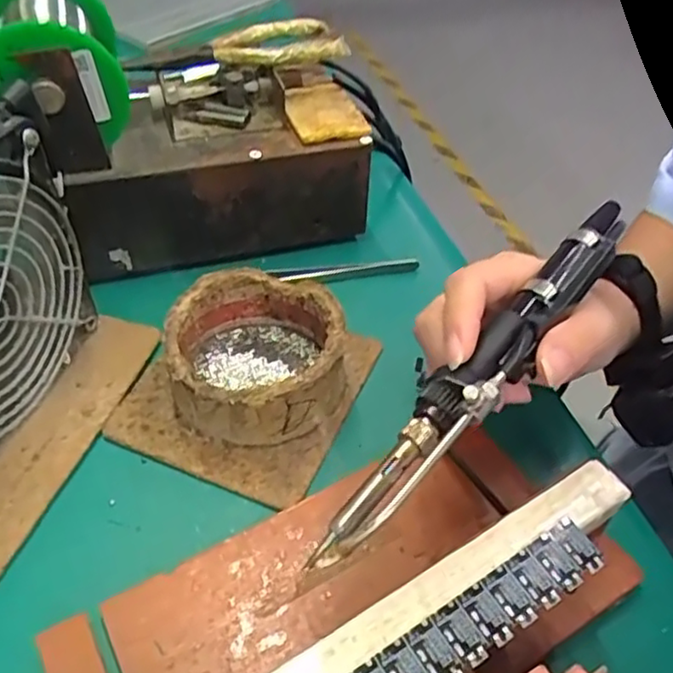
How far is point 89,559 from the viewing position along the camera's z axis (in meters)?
0.263

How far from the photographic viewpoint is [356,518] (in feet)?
0.728

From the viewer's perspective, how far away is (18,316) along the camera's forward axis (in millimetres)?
284

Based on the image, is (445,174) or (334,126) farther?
(445,174)

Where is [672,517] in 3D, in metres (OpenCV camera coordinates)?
(0.197, 0.106, 0.384)

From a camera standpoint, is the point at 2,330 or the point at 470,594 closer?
the point at 470,594

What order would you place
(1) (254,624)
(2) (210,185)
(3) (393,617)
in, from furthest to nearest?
(2) (210,185) > (1) (254,624) > (3) (393,617)

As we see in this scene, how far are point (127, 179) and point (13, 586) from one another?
196 millimetres

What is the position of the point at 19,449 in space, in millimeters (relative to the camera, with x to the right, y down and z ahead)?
(-143, 51, 297)

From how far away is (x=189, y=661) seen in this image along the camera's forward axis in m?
0.234

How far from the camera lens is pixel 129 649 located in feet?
0.774

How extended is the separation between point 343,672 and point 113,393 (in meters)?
0.179

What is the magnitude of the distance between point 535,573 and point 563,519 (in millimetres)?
26

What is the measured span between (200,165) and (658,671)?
1.006 ft

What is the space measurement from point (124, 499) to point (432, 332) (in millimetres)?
151

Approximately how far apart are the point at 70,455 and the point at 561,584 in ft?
0.691

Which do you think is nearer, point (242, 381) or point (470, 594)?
point (470, 594)

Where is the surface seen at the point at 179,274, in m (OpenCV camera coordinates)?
(-0.093, -0.037, 0.391)

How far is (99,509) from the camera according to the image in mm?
281

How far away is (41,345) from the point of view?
30.3cm

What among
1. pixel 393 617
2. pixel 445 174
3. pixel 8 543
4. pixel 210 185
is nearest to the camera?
pixel 393 617

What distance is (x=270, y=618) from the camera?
24.6 cm

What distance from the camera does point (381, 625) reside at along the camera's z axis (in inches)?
8.39
